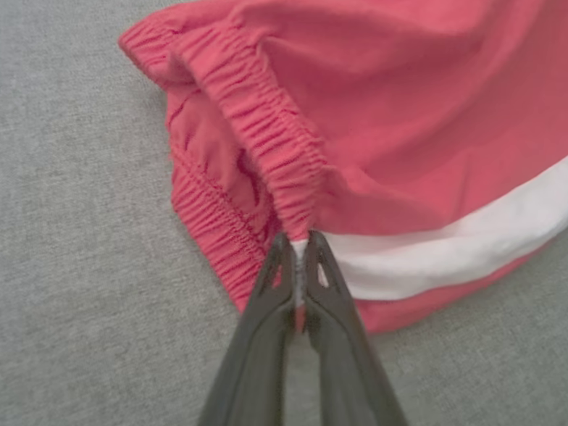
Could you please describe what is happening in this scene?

A pair of dark gripper fingers is closing on a pinkish-red garment with a gathered elastic edge and a white stripe. The garment lies folded on a plain grey surface.

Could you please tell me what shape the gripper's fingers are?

The fingers are long and taper to narrow tips.

How far does the gathered elastic waistband at 263,109 lie from the point of view of this shot? In cm, please. Digits only.

10.2

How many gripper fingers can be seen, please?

Two gripper fingers can be seen.

